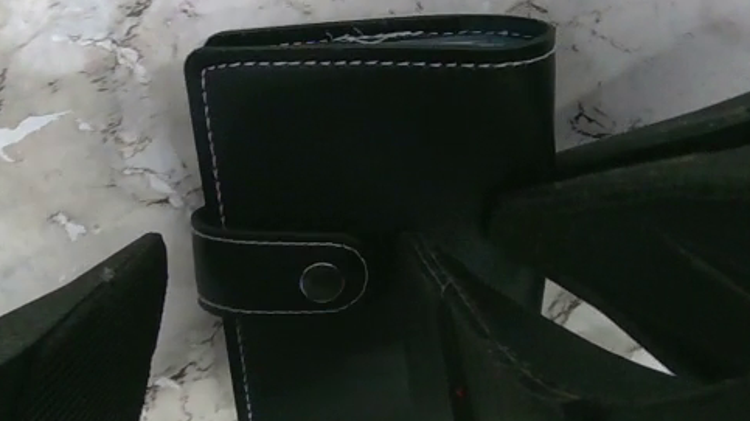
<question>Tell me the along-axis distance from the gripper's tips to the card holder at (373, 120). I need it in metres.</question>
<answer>0.014 m</answer>
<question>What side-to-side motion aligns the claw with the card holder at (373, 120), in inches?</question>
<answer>0.8 in to the right</answer>
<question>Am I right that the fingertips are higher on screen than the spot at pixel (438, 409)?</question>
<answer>yes</answer>
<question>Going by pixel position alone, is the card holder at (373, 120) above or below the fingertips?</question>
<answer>above</answer>
